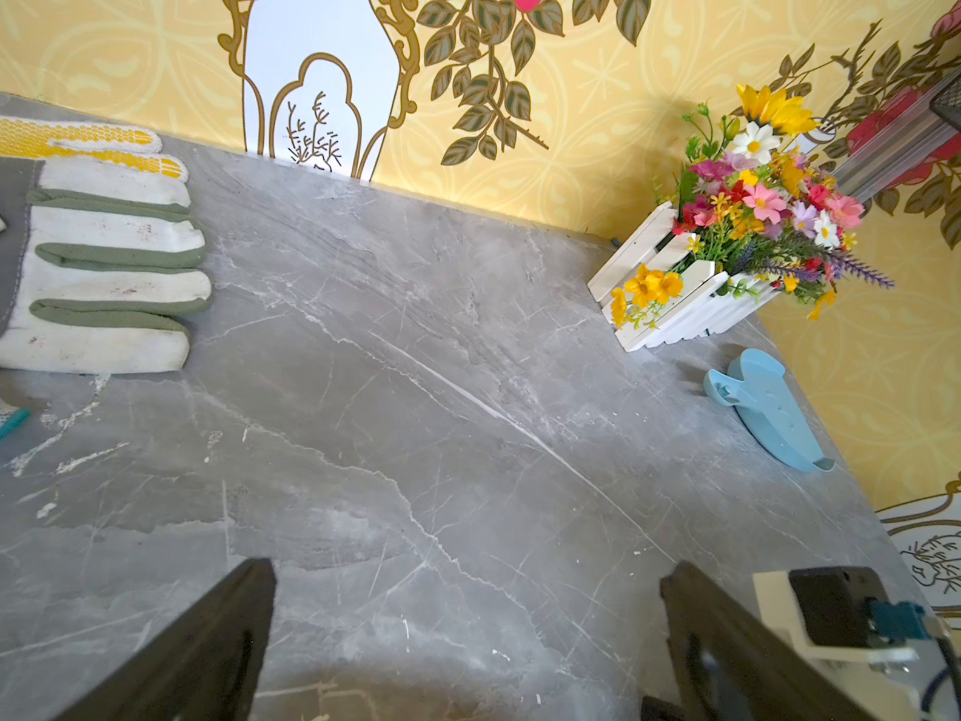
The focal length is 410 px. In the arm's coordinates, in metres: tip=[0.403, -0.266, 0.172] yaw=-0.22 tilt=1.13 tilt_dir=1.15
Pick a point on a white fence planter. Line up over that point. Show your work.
White fence planter: pixel (681, 322)
Going straight down, the gripper lands at: (340, 627)
Offset right in the image ≈ 0.298 m
Offset up in the image ≈ 0.254 m
Image right, in the arm's axes = (cos(yaw), sin(yaw)) = (cos(-0.22), sin(-0.22)) = (0.976, -0.218)
Image up, in the arm's axes = (-sin(yaw), cos(yaw)) = (0.218, 0.976)
Move = offset right × image right + offset up × image up = 0.298 × (0.976, -0.218) + 0.254 × (0.218, 0.976) = (0.346, 0.183) m
Target = tip + move = (0.403, -0.266) + (0.346, 0.183) = (0.749, -0.083) m
Distance to move = √(0.346² + 0.183²) = 0.391 m
Lined up before the move (within 0.02 m)? 0.391 ≥ 0.02, so no
